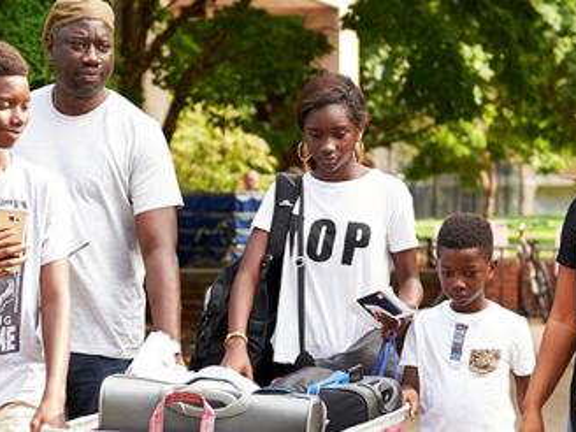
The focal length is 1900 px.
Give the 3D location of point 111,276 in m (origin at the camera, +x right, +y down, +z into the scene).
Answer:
(-0.49, 0.17, 5.33)

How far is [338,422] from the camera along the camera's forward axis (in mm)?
4667

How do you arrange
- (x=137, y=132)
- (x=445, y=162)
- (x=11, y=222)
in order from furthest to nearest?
(x=445, y=162) > (x=137, y=132) > (x=11, y=222)

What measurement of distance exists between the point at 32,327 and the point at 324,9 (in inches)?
789

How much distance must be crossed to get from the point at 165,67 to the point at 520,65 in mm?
3515

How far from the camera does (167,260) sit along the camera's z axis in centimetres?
527

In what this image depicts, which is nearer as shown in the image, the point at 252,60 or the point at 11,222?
the point at 11,222

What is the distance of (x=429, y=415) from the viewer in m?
5.77

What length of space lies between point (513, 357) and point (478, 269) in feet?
0.96

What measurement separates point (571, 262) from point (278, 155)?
16967mm

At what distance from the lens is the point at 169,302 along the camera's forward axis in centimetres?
521

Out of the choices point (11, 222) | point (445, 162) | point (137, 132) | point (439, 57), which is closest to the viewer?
point (11, 222)

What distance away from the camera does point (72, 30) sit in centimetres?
523

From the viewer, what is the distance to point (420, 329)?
19.1ft

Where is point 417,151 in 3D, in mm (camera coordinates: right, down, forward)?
(2781, -1381, 40949)

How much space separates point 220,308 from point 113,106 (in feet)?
2.58

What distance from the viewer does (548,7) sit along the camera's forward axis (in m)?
24.8

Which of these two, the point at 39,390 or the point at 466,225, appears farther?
the point at 466,225

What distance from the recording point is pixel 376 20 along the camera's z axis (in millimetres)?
17682

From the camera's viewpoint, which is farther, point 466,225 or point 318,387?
point 466,225

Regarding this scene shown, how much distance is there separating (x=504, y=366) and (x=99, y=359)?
1269 millimetres

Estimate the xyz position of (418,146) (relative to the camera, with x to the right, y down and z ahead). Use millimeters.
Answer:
(2247, -1191, 32641)

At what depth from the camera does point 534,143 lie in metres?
32.2
